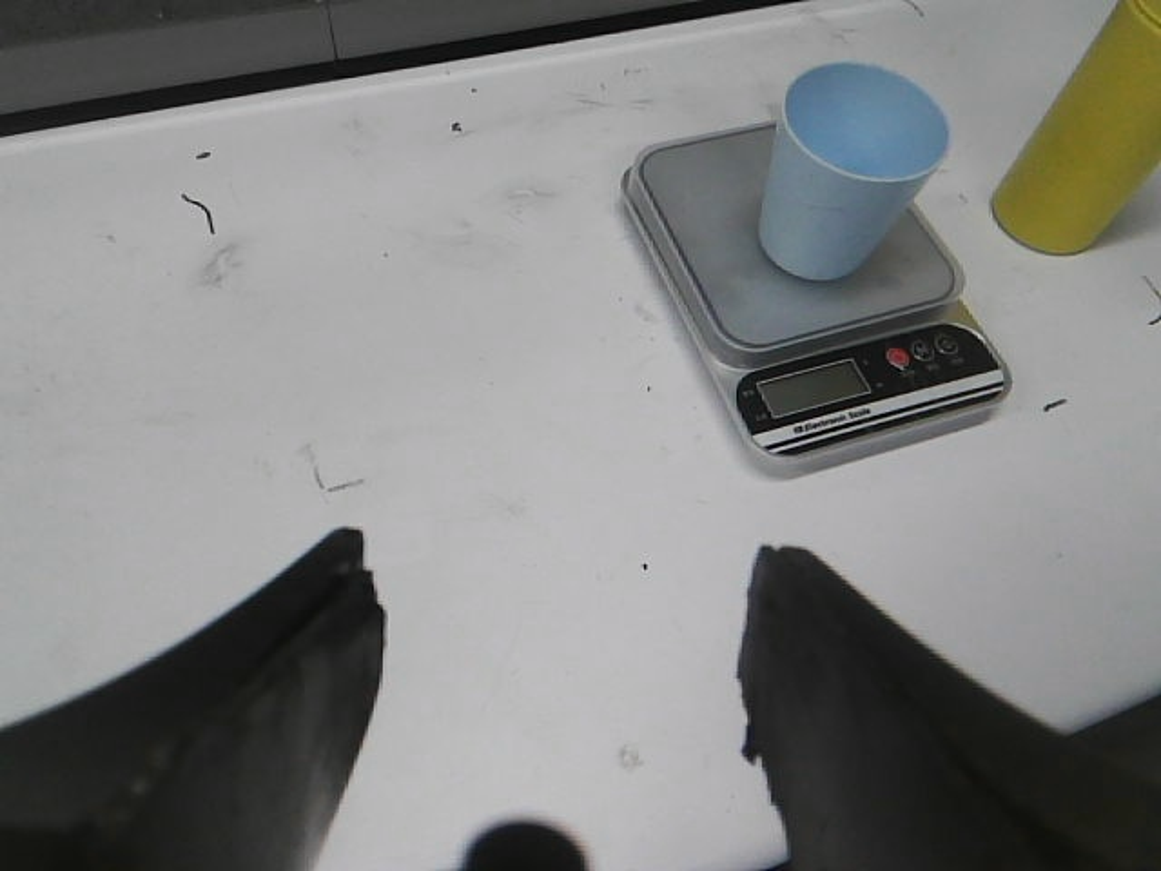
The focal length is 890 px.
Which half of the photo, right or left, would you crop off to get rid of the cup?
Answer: right
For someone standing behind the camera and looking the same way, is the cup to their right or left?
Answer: right
